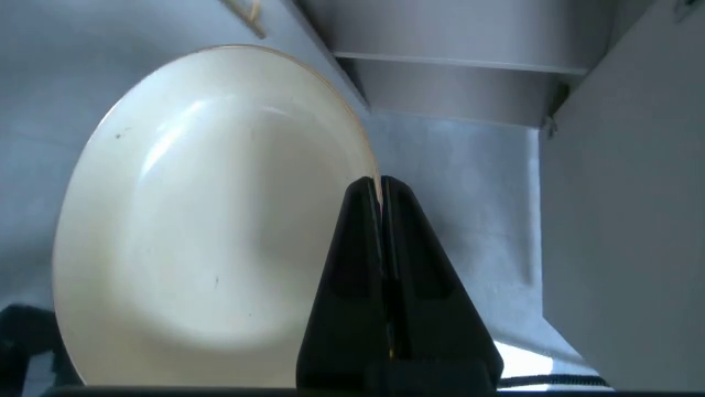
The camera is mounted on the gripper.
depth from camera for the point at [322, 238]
5.8 inches.

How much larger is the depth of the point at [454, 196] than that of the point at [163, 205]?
29.1 inches.

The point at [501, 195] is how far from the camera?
34.3 inches.

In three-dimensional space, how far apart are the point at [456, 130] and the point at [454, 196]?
6.6 inches.

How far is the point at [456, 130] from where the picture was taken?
35.7 inches.

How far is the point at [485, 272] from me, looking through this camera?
34.5 inches.

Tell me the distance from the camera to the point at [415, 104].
31.8 inches.

